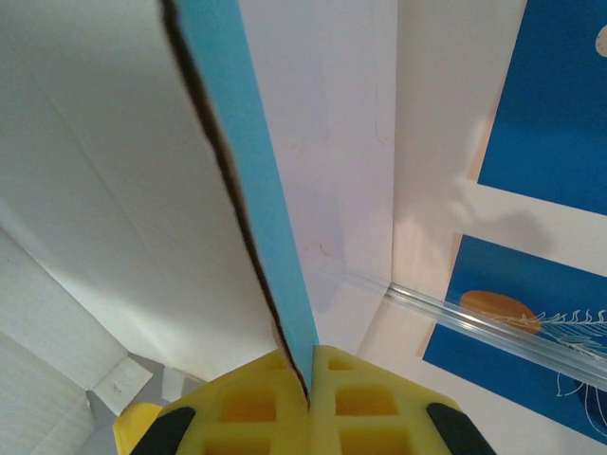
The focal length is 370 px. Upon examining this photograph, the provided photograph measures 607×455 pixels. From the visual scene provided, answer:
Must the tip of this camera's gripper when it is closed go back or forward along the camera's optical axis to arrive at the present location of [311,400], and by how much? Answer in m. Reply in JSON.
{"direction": "back", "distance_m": 0.028}

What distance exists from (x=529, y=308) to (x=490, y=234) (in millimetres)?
213

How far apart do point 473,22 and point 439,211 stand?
32.0 cm

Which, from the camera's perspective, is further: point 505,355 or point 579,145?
point 505,355

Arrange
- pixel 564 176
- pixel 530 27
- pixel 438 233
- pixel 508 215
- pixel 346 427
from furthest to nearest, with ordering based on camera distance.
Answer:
pixel 438 233, pixel 508 215, pixel 564 176, pixel 530 27, pixel 346 427

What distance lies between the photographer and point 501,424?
2.375ft

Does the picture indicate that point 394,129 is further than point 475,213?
No

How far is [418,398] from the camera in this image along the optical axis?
66 millimetres

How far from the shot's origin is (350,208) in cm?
48.4

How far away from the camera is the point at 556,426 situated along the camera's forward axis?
708 millimetres

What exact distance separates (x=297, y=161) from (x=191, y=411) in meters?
0.28

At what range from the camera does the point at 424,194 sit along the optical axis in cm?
64.2

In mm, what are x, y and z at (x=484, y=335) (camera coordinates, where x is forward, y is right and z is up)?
(825, 401, -241)

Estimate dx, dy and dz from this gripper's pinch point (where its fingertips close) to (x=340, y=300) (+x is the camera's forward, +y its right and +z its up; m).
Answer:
(0.477, 0.053, -0.078)

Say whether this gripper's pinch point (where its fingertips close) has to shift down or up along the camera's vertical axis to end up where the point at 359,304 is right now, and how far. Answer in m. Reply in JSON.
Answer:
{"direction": "down", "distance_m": 0.109}

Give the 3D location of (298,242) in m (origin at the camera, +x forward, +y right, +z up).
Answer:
(0.377, -0.006, -0.015)

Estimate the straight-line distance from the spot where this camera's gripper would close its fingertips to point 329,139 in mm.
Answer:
303

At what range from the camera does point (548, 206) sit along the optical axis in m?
0.53

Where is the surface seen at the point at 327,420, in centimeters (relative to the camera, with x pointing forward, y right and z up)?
(6.0, 0.4, -3.1)

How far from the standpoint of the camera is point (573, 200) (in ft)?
1.67

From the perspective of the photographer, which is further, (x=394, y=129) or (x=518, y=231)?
(x=518, y=231)

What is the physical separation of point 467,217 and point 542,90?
0.815 feet

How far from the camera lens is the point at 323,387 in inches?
2.77

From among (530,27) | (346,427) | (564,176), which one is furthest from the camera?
(564,176)

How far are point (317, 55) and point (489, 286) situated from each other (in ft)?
2.02

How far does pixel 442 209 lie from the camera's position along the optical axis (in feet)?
2.12

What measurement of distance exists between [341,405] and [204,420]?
2.7cm
